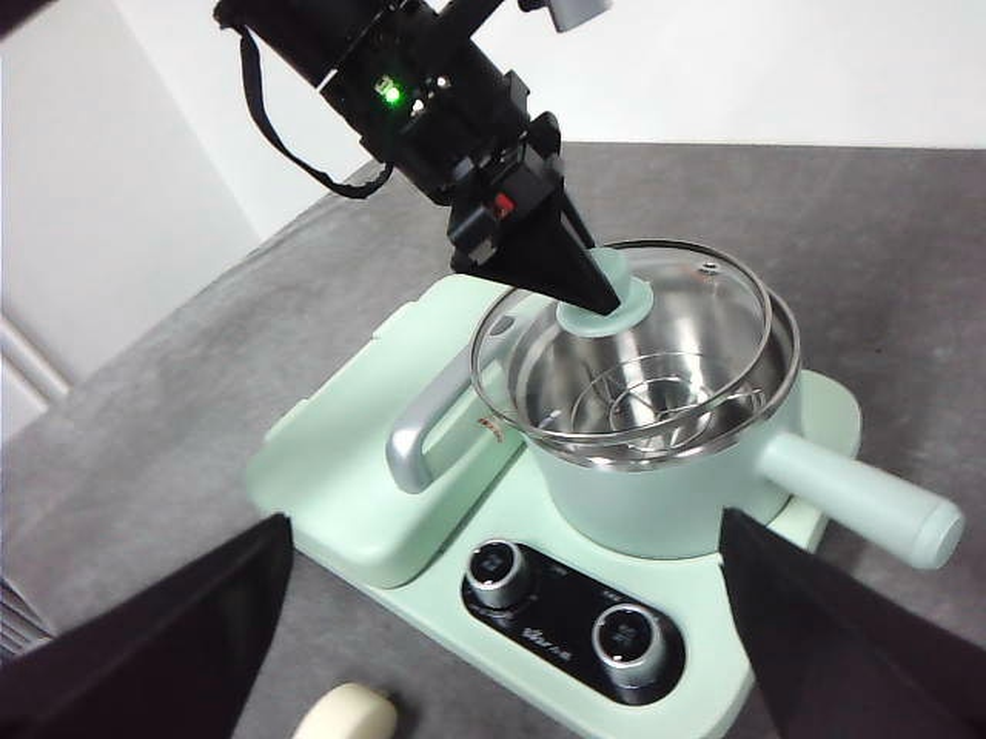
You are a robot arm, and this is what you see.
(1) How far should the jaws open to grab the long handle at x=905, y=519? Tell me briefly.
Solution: 2.8 centimetres
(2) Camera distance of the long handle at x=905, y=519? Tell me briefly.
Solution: Maybe 28.4 centimetres.
